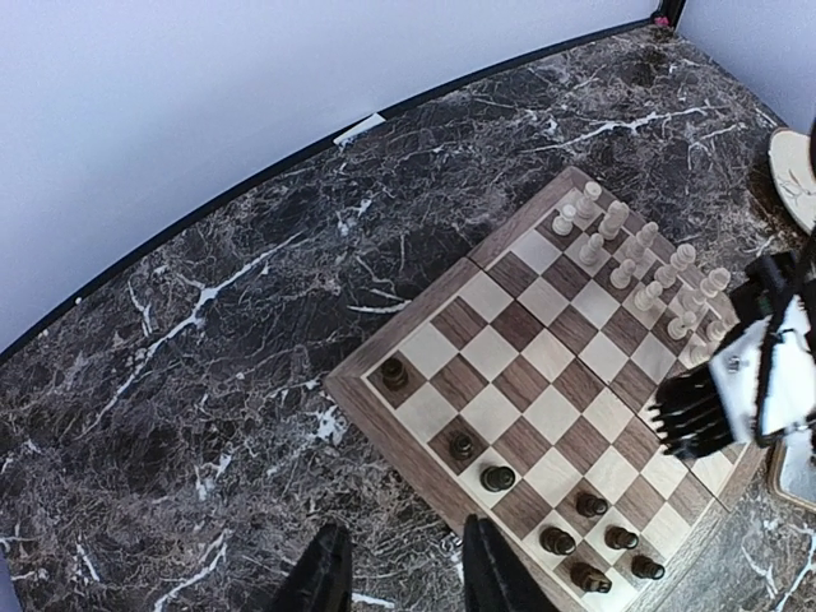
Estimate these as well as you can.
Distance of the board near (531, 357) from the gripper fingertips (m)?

0.224 m

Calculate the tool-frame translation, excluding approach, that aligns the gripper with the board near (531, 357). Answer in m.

0.090 m right, 0.065 m down

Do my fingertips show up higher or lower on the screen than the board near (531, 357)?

lower

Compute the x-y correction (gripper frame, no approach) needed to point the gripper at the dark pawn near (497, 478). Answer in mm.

59 mm right, 111 mm down

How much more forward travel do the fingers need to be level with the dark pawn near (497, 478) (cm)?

12.5 cm

